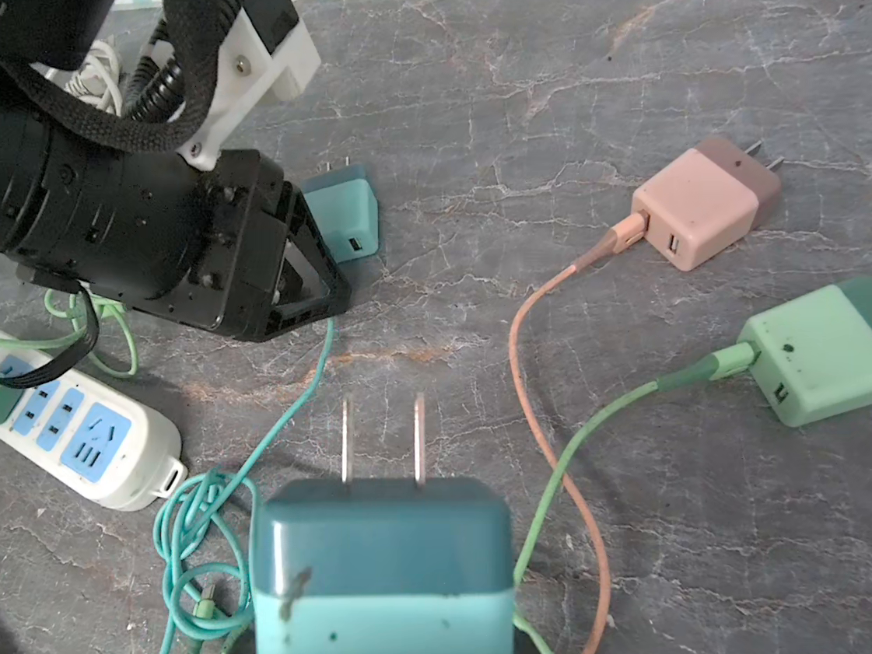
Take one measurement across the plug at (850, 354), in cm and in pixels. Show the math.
Real size ≈ 4.3 cm
Edge pixels: (823, 288), (871, 403)
Size in the image = sqrt((871 - 823)^2 + (403 - 288)^2) = 125 px
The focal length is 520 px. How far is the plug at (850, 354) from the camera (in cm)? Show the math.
Depth = focal length * real size / size in the image = 520 * 4.3 / 125 = 17.9 cm
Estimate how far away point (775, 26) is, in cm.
28.8
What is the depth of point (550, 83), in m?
0.321
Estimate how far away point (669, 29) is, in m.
0.310
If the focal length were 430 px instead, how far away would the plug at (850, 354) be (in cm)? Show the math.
Depth = focal length * real size / size in the image = 430 * 4.3 / 125 = 14.8 cm
